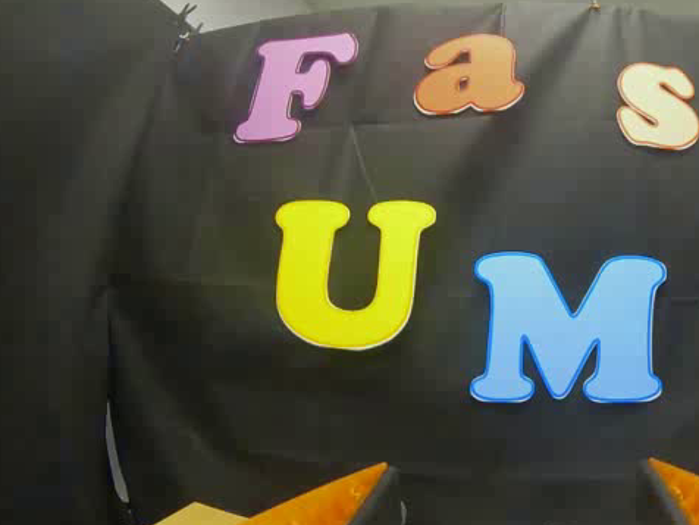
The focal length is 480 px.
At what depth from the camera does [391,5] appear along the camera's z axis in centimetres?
112.8

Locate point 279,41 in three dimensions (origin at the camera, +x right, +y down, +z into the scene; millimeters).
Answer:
(-248, -693, 1232)

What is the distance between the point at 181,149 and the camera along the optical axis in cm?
125.1

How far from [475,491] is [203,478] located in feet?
2.132

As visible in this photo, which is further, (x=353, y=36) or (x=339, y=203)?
(x=353, y=36)

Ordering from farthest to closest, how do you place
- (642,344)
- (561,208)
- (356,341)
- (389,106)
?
1. (389,106)
2. (356,341)
3. (561,208)
4. (642,344)

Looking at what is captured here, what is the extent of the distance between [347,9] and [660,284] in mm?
1131

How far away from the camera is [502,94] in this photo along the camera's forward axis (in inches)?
37.07

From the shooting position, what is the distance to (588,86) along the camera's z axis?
2.856ft

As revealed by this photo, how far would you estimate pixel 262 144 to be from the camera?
1.140 metres

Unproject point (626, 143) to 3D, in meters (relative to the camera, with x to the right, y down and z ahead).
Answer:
(0.526, -0.282, 0.811)

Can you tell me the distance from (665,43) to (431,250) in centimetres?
78.1

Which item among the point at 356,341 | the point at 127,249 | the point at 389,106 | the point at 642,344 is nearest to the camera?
the point at 642,344

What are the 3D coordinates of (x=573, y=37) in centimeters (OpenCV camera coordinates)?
(46.3, -60.8, 91.2)

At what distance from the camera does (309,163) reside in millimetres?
1070

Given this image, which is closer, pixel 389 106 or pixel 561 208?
pixel 561 208

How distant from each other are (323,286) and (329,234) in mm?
120

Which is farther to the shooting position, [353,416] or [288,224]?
[288,224]

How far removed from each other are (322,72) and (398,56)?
0.650 feet

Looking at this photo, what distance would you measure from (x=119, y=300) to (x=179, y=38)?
3.203 ft

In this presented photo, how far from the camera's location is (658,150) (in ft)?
2.564

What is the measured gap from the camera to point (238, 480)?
98.1cm

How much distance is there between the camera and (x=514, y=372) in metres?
0.798
